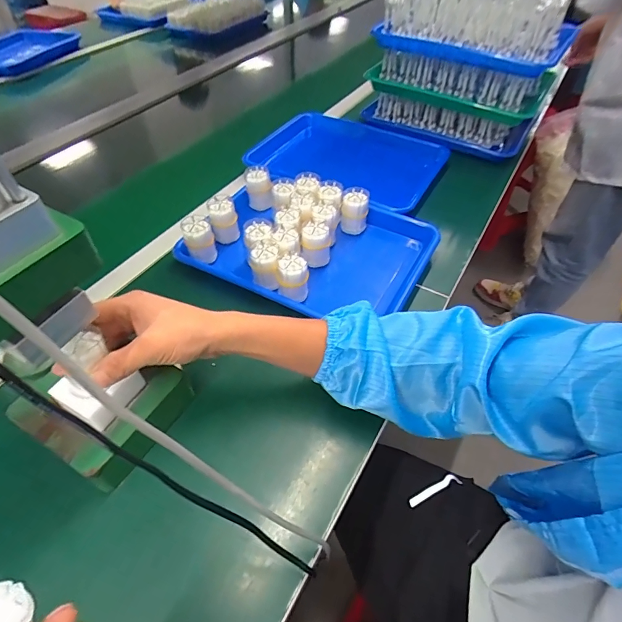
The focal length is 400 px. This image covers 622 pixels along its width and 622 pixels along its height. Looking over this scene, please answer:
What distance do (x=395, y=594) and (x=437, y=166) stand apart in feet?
2.311

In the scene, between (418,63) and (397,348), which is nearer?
(397,348)

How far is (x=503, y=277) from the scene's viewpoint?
1.792m

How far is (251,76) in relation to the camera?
2.405 m

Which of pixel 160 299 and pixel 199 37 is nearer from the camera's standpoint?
pixel 160 299

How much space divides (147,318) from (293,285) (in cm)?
19.6

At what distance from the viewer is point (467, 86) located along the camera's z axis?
2.655 ft

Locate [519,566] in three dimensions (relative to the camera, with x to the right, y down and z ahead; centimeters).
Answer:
(22.4, 27.4, 42.8)

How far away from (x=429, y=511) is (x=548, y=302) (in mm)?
928

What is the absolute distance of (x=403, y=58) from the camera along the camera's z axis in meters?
0.803

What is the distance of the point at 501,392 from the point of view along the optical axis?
33.7 cm

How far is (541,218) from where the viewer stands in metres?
1.583

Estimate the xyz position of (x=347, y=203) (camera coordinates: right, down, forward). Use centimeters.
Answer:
(5.3, -15.8, 59.0)

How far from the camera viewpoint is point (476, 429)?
385 mm

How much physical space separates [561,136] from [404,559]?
1.563 meters

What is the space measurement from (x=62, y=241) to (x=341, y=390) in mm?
266

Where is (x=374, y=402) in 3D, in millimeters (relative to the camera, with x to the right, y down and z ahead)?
(61, 87, 382)

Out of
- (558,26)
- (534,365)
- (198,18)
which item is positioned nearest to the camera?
(534,365)

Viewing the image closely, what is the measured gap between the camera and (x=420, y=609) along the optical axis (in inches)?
17.89

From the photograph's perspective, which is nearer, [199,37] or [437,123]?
[437,123]

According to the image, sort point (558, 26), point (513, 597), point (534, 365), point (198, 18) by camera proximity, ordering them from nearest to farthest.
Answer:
1. point (534, 365)
2. point (513, 597)
3. point (558, 26)
4. point (198, 18)

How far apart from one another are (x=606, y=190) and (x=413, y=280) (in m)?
0.637

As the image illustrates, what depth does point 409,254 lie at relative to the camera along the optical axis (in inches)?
25.06
